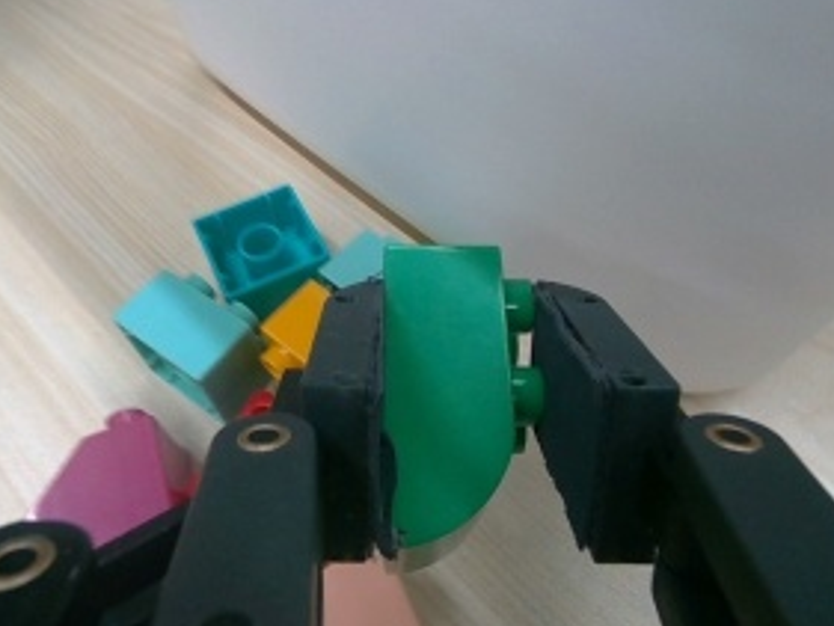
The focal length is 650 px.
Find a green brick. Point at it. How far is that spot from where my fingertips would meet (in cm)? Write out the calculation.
Where the fingertips would meet: pixel (453, 327), depth ≈ 11.2 cm
Green brick: pixel (446, 396), depth ≈ 9.7 cm
Ahead = object depth − fingertip depth = 9.7 − 11.2 = -1.5 cm
Right of the fingertips ≈ -0.2 cm
Down from the fingertips ≈ 0.9 cm
Straight-line distance = √(ahead² + right² + down²) = √((-1.5)² + (-0.2)² + 0.9²) = 1.8 cm
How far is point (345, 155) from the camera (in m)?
0.20
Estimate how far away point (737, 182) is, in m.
0.11
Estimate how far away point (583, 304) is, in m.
0.10
